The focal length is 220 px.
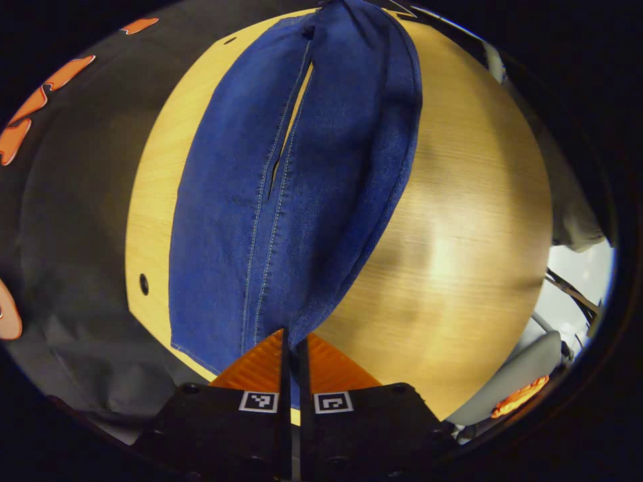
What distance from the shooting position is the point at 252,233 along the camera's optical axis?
220 mm

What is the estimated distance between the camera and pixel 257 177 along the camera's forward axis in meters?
0.221

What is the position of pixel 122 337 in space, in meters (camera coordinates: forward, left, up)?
(0.329, 0.526, -0.303)

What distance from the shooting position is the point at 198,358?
26.7 cm

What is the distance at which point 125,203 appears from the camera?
0.356m

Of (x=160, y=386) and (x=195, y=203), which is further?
(x=160, y=386)

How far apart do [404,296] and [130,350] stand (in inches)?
26.78

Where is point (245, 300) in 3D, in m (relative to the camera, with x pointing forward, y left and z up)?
(0.219, 0.083, -0.076)

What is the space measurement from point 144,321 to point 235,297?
15.06 inches

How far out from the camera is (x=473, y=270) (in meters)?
0.154

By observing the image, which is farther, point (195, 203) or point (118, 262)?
point (118, 262)

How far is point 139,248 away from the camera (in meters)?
0.352

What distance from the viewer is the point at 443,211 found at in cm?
16.8

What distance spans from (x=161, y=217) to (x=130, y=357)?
481mm

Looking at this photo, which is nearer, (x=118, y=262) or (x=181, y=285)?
(x=181, y=285)

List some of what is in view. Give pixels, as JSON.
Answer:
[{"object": "light wooden table", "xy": [467, 221]}]

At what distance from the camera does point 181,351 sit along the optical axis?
0.281m

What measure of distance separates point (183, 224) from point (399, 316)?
0.316 metres
